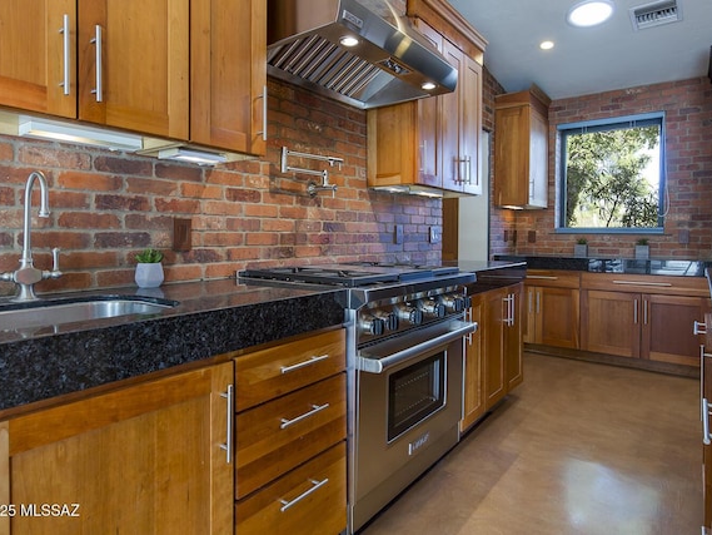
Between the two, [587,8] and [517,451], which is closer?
[517,451]

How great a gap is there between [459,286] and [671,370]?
2741mm

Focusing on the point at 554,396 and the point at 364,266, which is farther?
the point at 554,396

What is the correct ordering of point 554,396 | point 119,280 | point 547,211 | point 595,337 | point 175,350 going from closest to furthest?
point 175,350, point 119,280, point 554,396, point 595,337, point 547,211

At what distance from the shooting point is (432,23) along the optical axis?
8.70 ft

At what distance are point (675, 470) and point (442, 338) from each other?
137 centimetres

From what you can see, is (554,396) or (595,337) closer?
(554,396)

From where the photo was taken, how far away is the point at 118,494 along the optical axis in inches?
38.9

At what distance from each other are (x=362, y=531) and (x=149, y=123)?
161 centimetres

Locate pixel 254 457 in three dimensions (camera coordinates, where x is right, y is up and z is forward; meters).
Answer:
(-0.28, -0.52, 1.28)

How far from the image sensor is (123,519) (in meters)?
1.00

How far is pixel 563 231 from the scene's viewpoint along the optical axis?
15.6 feet

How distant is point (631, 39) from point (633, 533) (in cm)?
367

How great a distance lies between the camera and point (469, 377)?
248 centimetres

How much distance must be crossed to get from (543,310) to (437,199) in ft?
5.58

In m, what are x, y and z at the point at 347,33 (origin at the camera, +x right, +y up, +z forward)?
(-0.03, 0.89, 1.76)

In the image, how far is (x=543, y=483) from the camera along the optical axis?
2.10 metres

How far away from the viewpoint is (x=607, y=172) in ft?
15.2

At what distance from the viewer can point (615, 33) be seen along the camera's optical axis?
3.65 metres

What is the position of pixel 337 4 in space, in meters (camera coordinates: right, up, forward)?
(-0.07, 0.94, 1.65)

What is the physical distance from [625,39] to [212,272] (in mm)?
3808

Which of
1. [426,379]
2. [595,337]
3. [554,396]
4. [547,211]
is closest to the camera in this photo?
[426,379]

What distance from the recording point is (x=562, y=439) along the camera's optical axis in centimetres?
256
